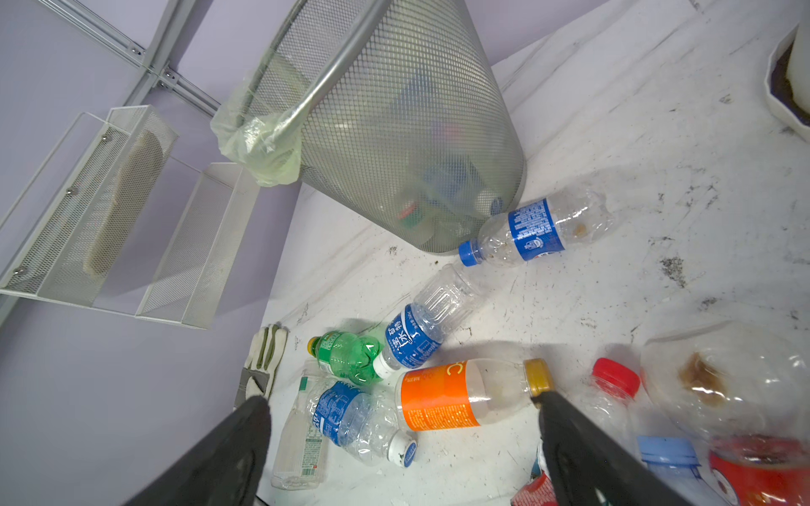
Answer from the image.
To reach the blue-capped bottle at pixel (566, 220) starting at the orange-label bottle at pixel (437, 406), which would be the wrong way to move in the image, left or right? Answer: Left
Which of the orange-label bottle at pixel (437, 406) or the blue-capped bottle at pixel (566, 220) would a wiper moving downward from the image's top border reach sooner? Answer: The blue-capped bottle
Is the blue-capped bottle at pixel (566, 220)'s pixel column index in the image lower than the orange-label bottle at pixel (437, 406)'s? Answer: No
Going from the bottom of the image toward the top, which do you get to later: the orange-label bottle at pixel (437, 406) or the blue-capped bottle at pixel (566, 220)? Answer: The blue-capped bottle
